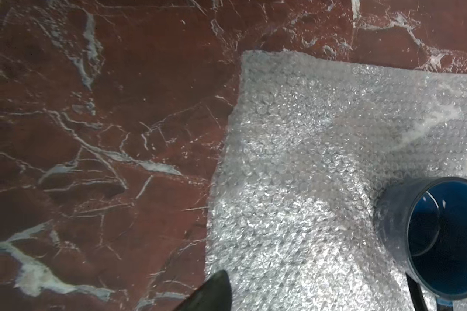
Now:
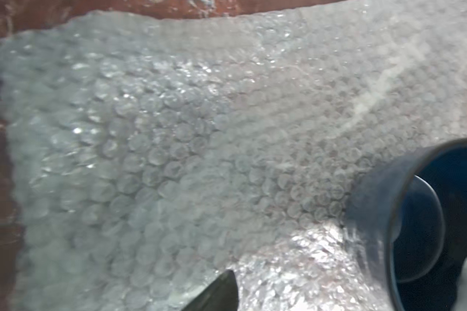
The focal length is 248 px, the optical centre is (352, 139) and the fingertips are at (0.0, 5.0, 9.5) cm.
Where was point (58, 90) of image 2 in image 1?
[267, 84]
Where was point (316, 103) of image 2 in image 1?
[380, 128]
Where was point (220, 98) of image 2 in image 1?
[331, 109]
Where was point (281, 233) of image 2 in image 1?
[340, 197]
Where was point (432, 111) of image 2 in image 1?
[451, 156]
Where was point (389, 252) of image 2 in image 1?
[405, 230]
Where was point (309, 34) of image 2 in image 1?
[389, 85]
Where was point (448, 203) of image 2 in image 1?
[444, 216]
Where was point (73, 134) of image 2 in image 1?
[266, 107]
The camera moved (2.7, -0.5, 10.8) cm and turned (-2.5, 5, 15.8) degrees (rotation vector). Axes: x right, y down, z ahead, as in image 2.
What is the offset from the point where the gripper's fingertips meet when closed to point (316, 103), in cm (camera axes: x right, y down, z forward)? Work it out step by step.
In image 1: (380, 128)
Lens distortion: small
Corrected for the turn = (380, 128) rotated by (2.5, -5, -15.8) degrees = (353, 113)
Shift in x = 353 - 316 = 37 px
Pixels from centre = 353 - 352 = 1 px
Depth = (focal length * move right - pixels from centre * move ahead) / shift = (248 * 2.7 - 1 * 10.8) / 37 = (669.6 - 10.8) / 37 = 658.8 / 37 = 17.8 cm
Right of the camera: about -2.6 cm
Down from the camera: about -2.4 cm
From the fingertips = (right, down, depth) - fingertips = (-2.6, -2.4, 17.8) - (0.0, 5.0, 9.5) = (-2.6, -7.4, 8.3) cm
Between the fingers? no
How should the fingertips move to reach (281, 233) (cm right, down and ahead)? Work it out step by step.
In image 1: (340, 197)
Lens distortion: small
Corrected for the turn = (340, 197) rotated by (2.5, -5, -15.8) degrees = (333, 190)
Shift in x = 333 - 281 = 52 px
Pixels from centre = 333 - 352 = -19 px
Depth = (focal length * move right - pixels from centre * move ahead) / shift = (248 * 2.7 - (-19) * 10.8) / 52 = (669.6 - (-205.2)) / 52 = 874.8 / 52 = 16.8 cm
Right of the camera: about -4.9 cm
Down from the camera: about 6.0 cm
From the fingertips = (right, down, depth) - fingertips = (-4.9, 6.0, 16.8) - (0.0, 5.0, 9.5) = (-4.9, 1.0, 7.3) cm
Between the fingers? no
